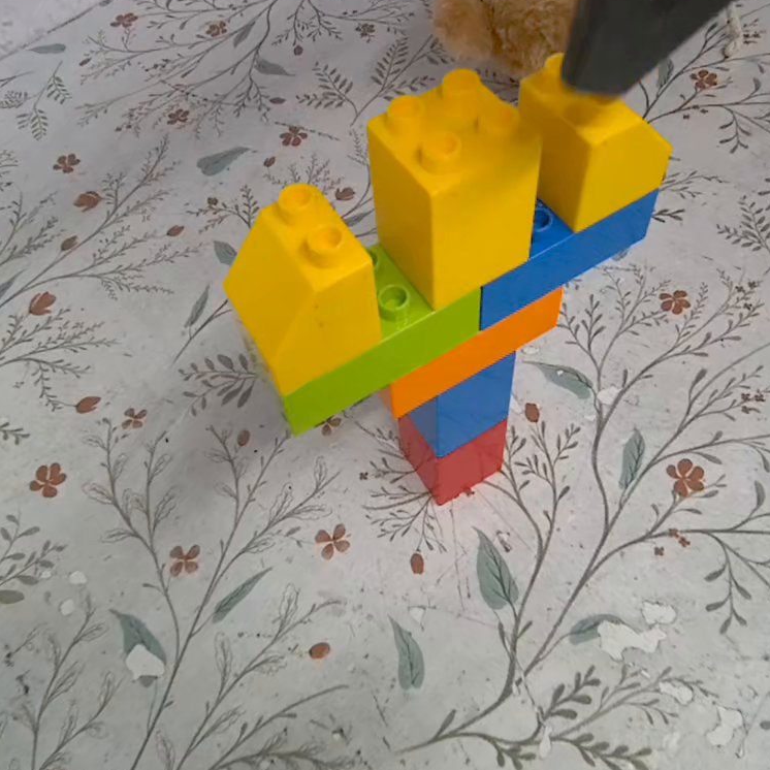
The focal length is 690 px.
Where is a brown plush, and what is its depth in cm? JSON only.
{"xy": [506, 2], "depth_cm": 35.6}
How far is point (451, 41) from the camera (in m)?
0.387
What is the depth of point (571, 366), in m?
0.308
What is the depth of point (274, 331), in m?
0.152
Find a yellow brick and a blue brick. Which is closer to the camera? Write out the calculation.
Yellow brick: at (451, 139), depth ≈ 14.3 cm
Blue brick: at (568, 251), depth ≈ 17.2 cm
Depths: 14.3 < 17.2
Closer: yellow brick
